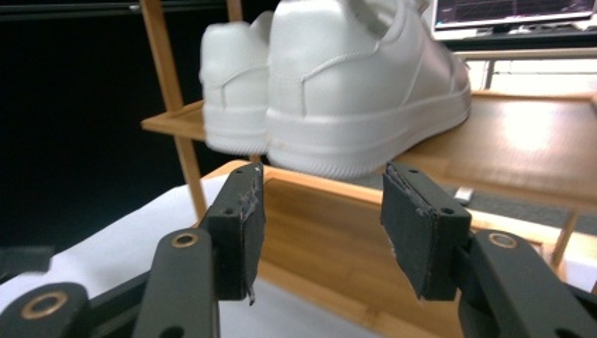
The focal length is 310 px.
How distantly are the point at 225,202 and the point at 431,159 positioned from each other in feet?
0.59

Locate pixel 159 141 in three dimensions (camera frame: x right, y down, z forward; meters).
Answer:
(-0.563, -0.110, 1.245)

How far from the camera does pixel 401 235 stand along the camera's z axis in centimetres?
8.8

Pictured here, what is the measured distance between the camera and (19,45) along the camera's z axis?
0.85 metres

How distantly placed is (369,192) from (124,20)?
103.8 centimetres

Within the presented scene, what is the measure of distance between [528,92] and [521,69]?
1.71m

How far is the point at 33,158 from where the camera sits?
0.94 m

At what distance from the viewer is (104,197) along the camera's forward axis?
112.2 centimetres

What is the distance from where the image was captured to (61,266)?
43.7cm

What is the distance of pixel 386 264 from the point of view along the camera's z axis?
0.38m

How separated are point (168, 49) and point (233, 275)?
383 mm

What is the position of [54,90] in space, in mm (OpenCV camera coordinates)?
(-751, -240, 935)

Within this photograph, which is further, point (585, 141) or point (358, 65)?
point (585, 141)

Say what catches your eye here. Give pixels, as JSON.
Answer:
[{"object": "lit monitor", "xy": [514, 10]}]

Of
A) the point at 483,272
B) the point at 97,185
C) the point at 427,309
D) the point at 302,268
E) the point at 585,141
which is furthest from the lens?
the point at 97,185

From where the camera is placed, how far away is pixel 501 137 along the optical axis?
9.54 inches

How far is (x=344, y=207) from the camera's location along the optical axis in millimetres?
490

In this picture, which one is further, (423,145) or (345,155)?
(423,145)
